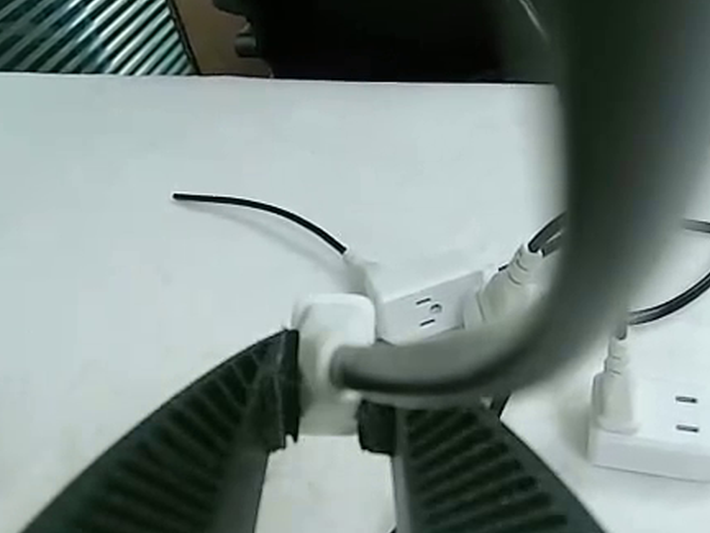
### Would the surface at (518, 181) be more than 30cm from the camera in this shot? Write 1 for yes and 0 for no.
1

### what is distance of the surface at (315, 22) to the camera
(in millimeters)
approx. 605mm

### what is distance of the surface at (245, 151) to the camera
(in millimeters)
approx. 437mm

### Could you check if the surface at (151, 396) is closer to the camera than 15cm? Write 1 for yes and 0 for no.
0

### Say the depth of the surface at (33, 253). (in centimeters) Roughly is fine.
approx. 40cm

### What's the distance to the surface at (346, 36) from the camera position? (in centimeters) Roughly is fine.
approx. 60cm

